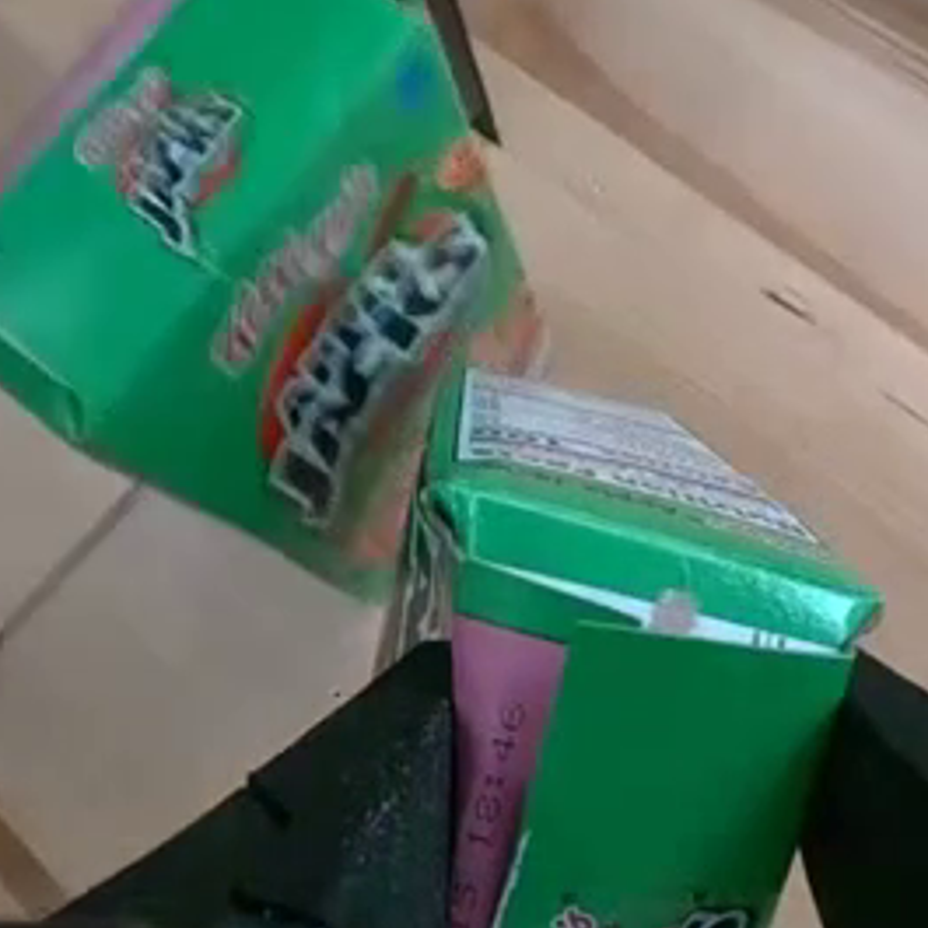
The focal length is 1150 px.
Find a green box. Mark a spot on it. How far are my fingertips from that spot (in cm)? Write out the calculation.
Where the fingertips would meet: pixel (651, 684), depth: about 10.9 cm
Green box: pixel (222, 271), depth: about 14.4 cm
Ahead = object depth - fingertip depth = 14.4 - 10.9 = 3.5 cm
Right of the fingertips: about -5.1 cm
Down from the fingertips: about -4.6 cm
Straight-line distance = sqrt(ahead^2 + right^2 + down^2) = sqrt(3.5^2 + (-5.1)^2 + (-4.6)^2) = 7.7 cm
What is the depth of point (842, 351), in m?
0.302
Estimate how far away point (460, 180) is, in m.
0.181
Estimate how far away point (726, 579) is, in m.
0.088
